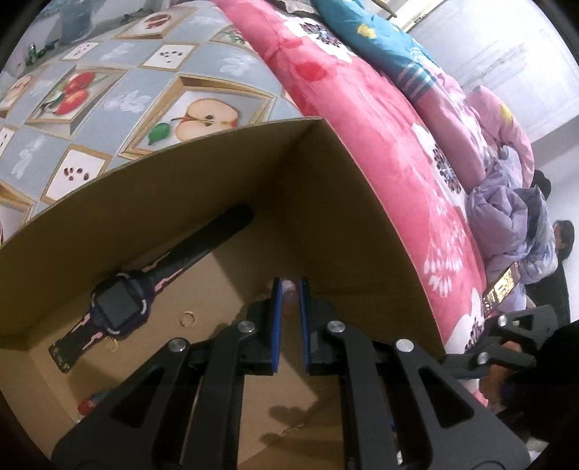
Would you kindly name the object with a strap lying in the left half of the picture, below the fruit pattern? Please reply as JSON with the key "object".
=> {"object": "dark smartwatch"}
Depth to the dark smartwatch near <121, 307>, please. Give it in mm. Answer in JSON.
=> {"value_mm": 116}
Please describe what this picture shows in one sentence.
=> A black gripper reaches into an open brown box holding a watch and some small items, with a fruit-patterned surface and colourful fabric around it.
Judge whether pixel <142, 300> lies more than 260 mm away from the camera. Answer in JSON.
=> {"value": false}
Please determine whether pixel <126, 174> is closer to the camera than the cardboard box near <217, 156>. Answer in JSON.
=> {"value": true}
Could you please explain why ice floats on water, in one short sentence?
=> Ice floats because it is less dense than liquid water.
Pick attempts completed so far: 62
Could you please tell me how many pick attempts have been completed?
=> 62 pick attempts
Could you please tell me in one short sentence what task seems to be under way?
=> The gripper seems to be picking up or putting down a small item in a box.
